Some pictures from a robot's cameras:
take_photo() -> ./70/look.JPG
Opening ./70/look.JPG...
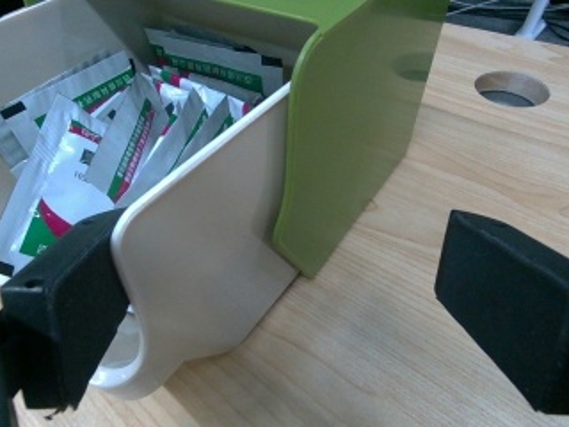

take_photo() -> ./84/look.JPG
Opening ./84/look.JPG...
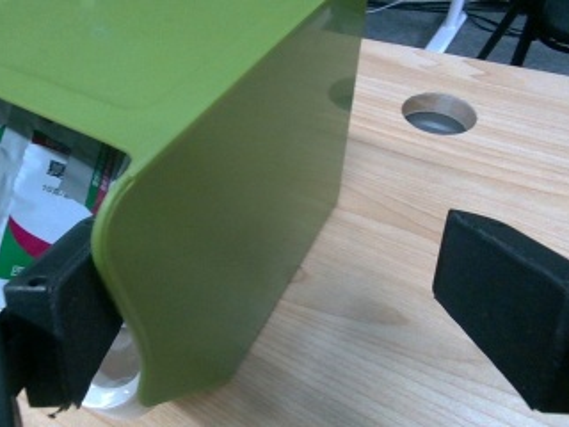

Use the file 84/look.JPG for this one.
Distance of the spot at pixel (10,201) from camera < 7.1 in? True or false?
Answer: true
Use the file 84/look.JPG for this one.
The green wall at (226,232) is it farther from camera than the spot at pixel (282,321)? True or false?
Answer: false
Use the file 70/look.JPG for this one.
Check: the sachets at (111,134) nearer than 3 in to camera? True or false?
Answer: false
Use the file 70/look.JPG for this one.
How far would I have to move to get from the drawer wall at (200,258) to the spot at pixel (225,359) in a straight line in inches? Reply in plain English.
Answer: ~3.6 in
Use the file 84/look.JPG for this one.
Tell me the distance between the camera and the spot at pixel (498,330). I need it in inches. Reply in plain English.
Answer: I'd say 3.2 in.
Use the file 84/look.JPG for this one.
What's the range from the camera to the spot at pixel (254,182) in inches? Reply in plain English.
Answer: Looks like 4.4 in.
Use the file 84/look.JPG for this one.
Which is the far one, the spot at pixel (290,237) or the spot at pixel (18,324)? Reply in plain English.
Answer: The spot at pixel (290,237), it's more distant.
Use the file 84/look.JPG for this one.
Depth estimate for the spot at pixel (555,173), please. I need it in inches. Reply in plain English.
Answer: 9.7 in.
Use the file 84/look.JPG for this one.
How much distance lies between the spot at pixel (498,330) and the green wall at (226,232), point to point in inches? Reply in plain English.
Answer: I'd say 2.6 in.
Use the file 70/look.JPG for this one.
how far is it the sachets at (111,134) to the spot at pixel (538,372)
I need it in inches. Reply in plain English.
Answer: Around 6.0 in.
